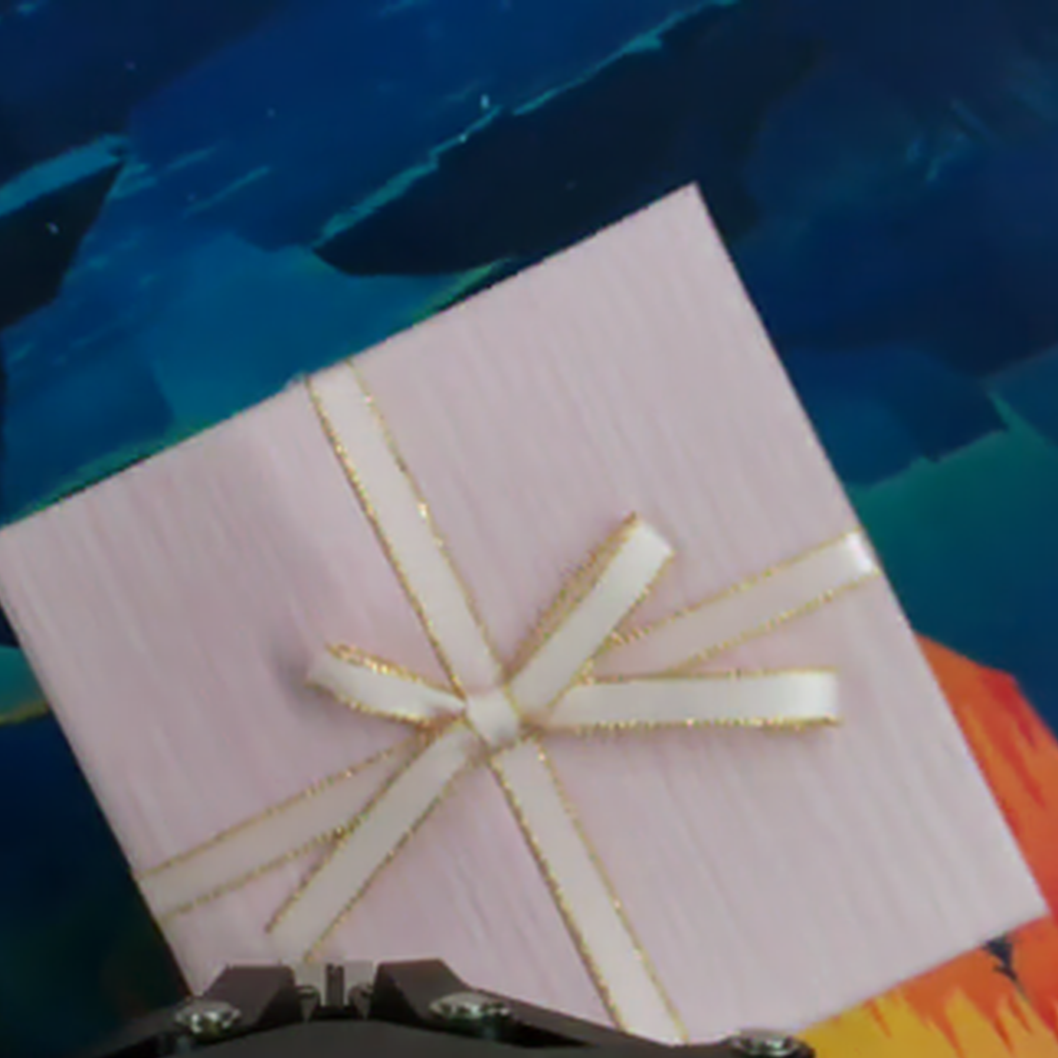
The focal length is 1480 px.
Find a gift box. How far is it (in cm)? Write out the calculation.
Pixel: (470, 640)
Edges: (150, 905), (867, 550)
Apparent size = √((867 − 150)² + (905 − 550)²) = 800 px
Physical size ≈ 14.3 cm
Distance = focal length × physical size ÷ apparent size = 1480 × 14.3 ÷ 800 = 26.5 cm
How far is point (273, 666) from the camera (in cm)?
25.5
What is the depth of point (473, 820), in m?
0.26
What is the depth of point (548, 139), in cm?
34.8
